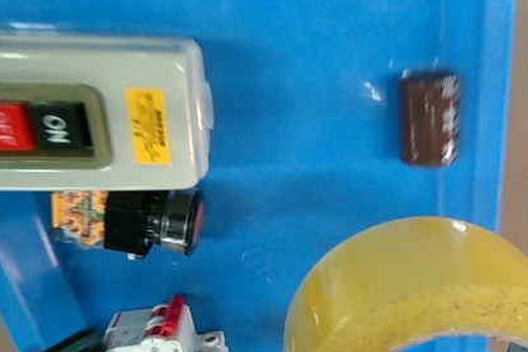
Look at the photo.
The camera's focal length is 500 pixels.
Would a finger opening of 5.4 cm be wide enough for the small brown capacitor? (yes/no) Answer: Yes
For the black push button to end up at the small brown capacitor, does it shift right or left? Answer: right
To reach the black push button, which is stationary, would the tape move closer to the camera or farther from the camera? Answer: farther
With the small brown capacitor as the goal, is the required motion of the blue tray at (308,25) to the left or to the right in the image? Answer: right
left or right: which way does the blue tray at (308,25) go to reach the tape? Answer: right
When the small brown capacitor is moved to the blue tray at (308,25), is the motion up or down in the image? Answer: up
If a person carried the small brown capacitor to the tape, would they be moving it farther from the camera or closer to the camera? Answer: closer
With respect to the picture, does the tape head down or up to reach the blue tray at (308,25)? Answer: up
